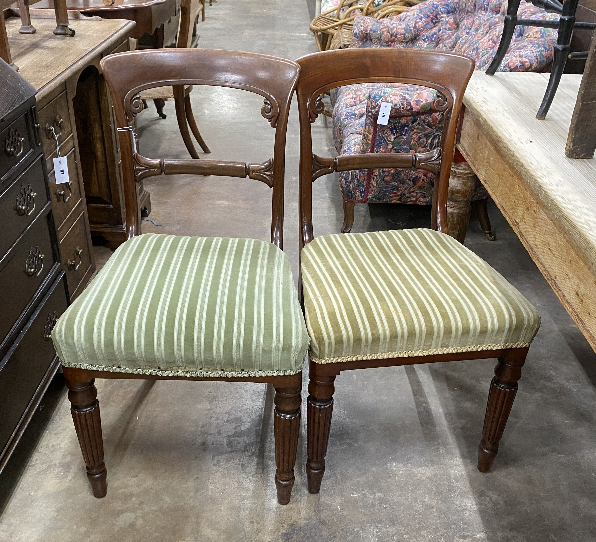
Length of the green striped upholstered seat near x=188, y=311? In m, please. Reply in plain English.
Roughly 0.43 m at its longest.
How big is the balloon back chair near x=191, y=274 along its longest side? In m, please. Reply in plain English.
0.85 m, roughly.
